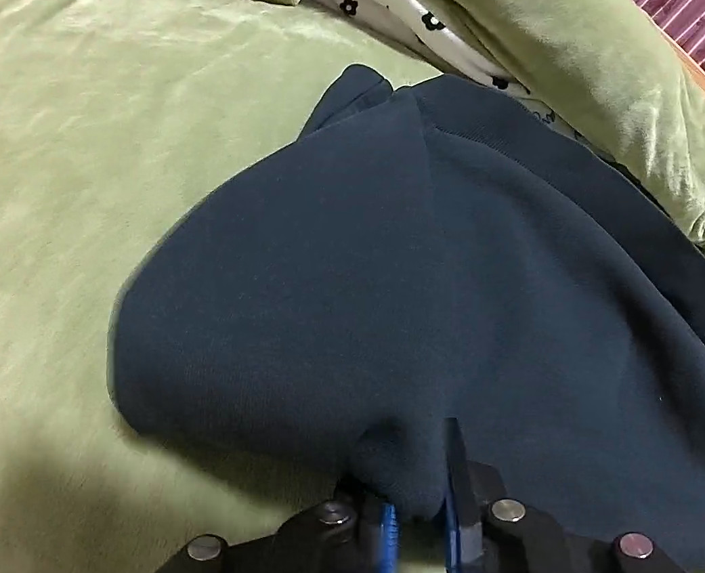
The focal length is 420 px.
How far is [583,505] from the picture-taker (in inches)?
5.58

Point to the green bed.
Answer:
(16, 160)

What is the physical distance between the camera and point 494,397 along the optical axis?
0.16 meters

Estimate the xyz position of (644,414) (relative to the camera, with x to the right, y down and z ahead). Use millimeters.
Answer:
(160, 69, 181)

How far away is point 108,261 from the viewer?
144 mm

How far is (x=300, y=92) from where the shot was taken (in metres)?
0.27

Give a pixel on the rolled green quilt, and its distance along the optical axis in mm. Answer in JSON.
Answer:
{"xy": [559, 24], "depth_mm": 329}

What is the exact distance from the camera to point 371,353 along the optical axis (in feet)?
0.40

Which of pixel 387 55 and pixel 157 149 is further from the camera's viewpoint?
pixel 387 55

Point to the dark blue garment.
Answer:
(457, 295)

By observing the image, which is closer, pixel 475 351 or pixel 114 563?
pixel 114 563

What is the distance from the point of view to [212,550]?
0.07m

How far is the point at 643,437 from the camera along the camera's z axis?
173 mm

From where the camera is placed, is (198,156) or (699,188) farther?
(699,188)

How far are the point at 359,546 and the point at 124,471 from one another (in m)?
0.08

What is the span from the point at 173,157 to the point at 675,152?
0.53 metres

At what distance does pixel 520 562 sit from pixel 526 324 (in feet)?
0.47

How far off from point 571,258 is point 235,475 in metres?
0.20

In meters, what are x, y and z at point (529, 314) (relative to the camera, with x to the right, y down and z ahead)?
(0.086, 0.013, 0.189)

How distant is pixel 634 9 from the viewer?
0.35 m
